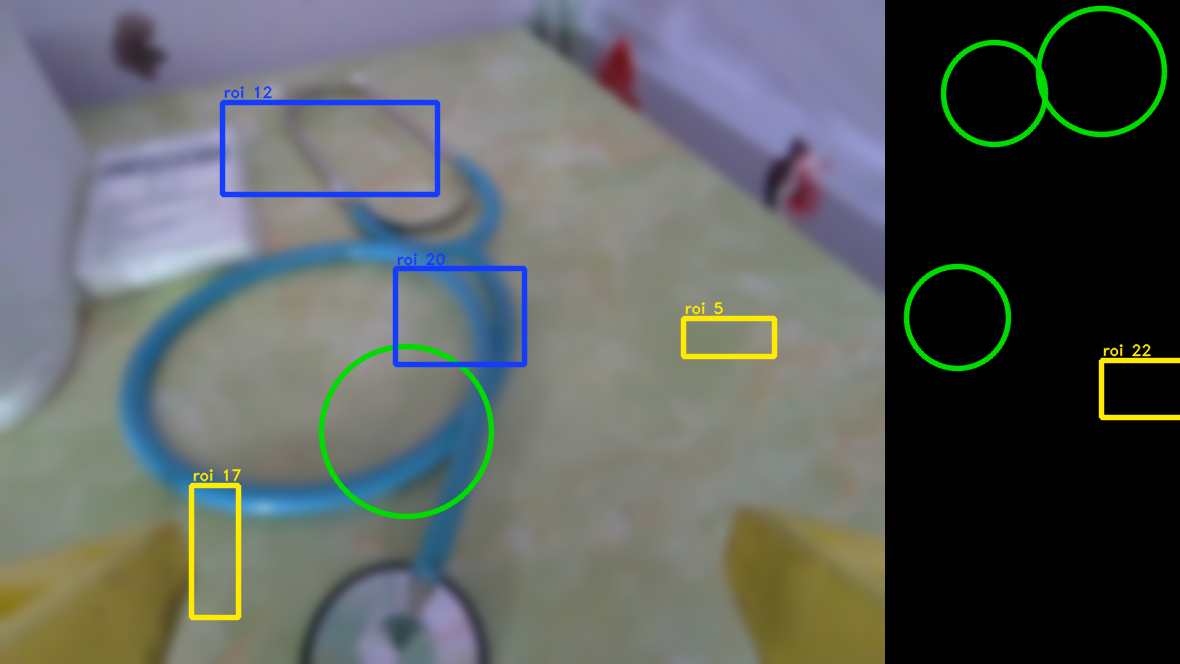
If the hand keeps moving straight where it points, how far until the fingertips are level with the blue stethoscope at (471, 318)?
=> around 115 millimeters
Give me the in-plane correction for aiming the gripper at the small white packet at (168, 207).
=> left 124 millimeters / up 24 millimeters
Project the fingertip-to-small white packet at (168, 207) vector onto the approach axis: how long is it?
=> around 166 millimeters
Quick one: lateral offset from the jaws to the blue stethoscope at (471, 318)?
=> right 7 millimeters
